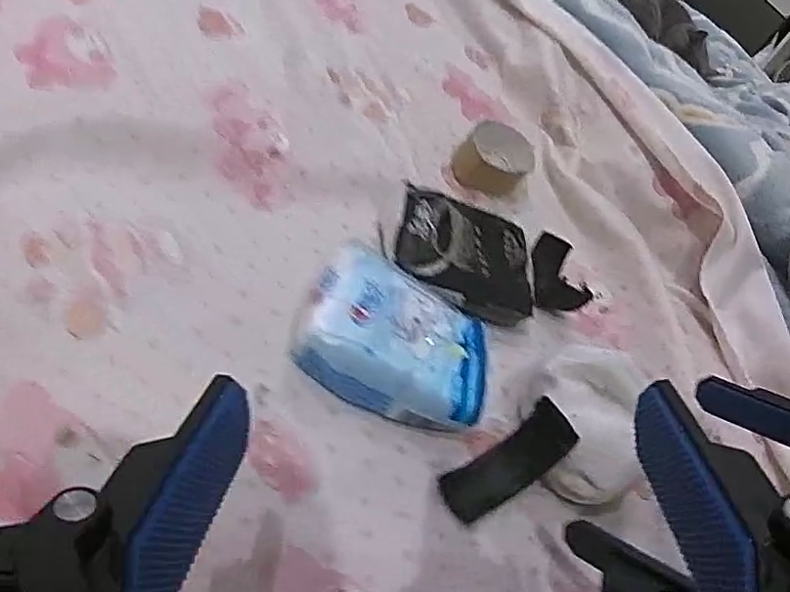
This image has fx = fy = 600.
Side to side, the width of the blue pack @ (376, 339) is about 7 cm.
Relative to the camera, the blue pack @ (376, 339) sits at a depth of 21 cm.
